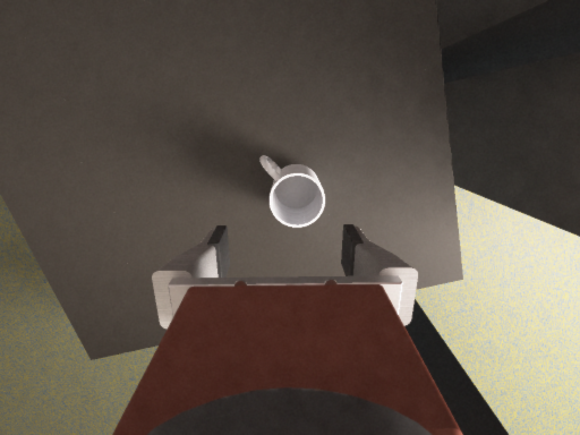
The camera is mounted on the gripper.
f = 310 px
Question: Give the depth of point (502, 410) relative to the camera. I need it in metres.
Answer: about 1.457 metres

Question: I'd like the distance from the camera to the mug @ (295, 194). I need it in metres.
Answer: about 0.499 metres

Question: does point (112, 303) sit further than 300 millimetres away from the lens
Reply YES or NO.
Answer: YES

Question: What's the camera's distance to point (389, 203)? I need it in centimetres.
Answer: about 50.8 centimetres

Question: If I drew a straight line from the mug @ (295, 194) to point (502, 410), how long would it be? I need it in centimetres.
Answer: about 165.7 centimetres

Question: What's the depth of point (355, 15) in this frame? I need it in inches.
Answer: about 16.8 inches

